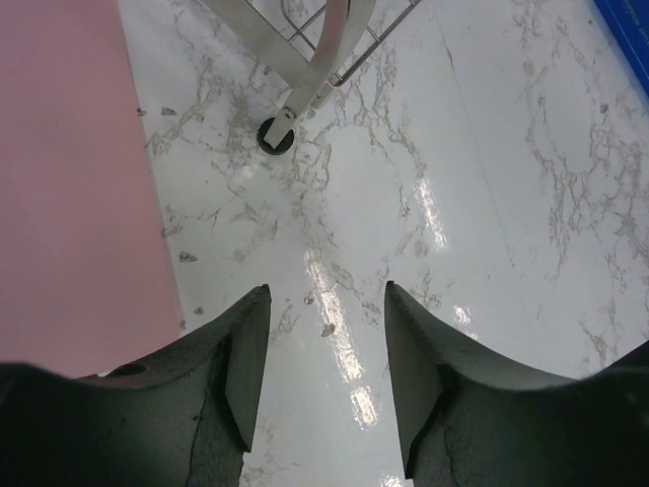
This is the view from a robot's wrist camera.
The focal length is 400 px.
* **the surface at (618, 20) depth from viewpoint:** 0.367 m.
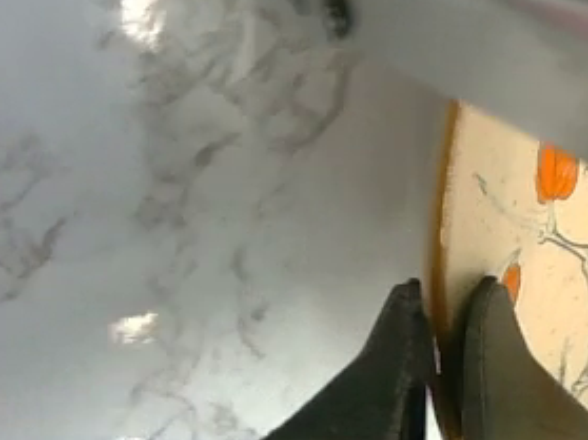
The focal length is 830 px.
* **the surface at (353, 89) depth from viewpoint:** 0.143 m.
